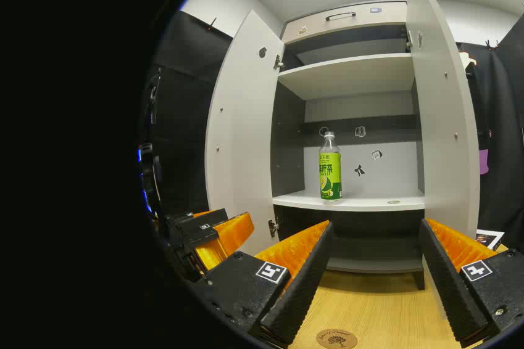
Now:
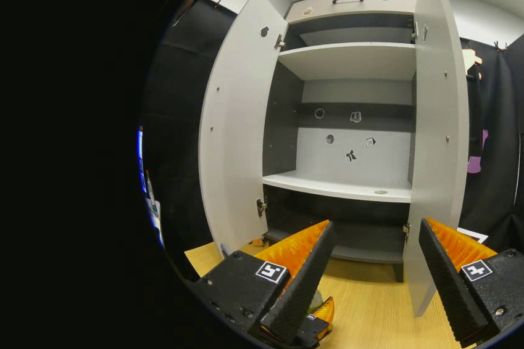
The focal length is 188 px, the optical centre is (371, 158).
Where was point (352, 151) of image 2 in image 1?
[360, 166]
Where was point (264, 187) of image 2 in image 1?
[275, 207]
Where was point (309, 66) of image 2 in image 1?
[309, 85]
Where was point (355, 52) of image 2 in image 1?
[353, 66]
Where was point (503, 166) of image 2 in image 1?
[510, 165]
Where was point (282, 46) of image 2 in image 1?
[281, 66]
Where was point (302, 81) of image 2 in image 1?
[303, 100]
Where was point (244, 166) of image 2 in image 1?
[253, 187]
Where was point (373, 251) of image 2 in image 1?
[393, 262]
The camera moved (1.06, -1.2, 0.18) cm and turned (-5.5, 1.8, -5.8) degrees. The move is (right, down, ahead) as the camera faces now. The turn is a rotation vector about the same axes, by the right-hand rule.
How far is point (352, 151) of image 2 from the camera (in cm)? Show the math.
Same point in image 1: (360, 166)
Lens distortion: small
With the camera's turn undone = (360, 166) rotated by (5.5, -1.8, 5.8) degrees = (354, 147)
Shift in y = 147 − 151 = -4 px, too small to triangulate
Depth by eye ≈ 78.8 cm
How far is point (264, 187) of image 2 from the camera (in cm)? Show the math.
Same point in image 1: (275, 207)
Lens distortion: too large to triangulate
Depth by eye ≈ 54.9 cm
